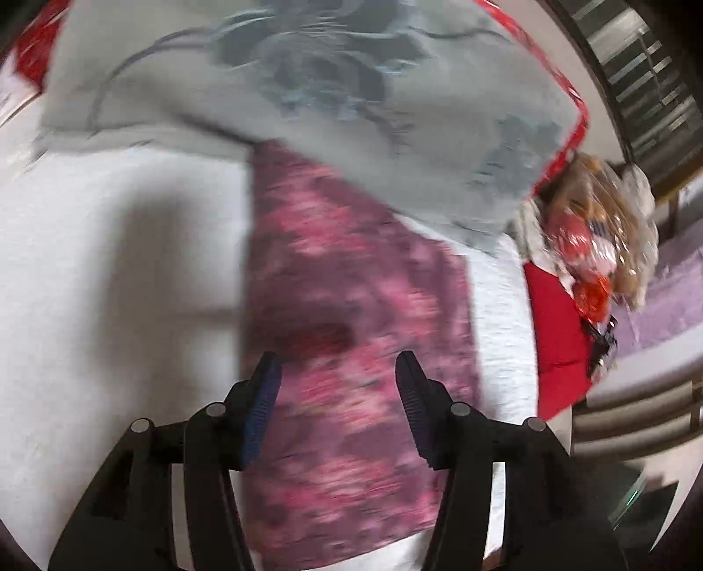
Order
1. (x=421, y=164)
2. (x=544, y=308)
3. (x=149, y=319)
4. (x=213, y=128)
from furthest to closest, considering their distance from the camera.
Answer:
(x=544, y=308), (x=421, y=164), (x=213, y=128), (x=149, y=319)

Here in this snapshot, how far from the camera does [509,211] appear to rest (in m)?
0.29

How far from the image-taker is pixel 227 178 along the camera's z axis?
0.21 metres

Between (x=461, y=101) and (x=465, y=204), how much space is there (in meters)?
0.12

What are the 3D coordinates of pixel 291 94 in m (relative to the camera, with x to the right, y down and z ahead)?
(-0.038, -0.146, 0.164)

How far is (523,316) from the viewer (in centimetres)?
38.5

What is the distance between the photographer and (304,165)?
0.687 feet

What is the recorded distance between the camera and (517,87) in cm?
16.4

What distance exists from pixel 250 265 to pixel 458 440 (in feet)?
0.56

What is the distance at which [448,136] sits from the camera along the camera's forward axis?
0.20m

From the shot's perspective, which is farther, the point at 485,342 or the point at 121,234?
the point at 485,342

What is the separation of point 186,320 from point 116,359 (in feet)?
0.18

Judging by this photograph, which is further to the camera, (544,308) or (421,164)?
(544,308)

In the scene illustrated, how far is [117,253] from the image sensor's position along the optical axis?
0.14 metres

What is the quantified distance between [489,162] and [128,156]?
13.82 inches

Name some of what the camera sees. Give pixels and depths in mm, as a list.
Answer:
- grey flowered pillow [308, 88]: 163 mm
- red cushion [558, 334]: 514 mm
- white bedspread [123, 281]: 136 mm

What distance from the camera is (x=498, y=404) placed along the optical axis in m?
0.28

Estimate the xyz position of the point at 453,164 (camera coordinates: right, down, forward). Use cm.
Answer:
(11.0, -12.1, 23.0)
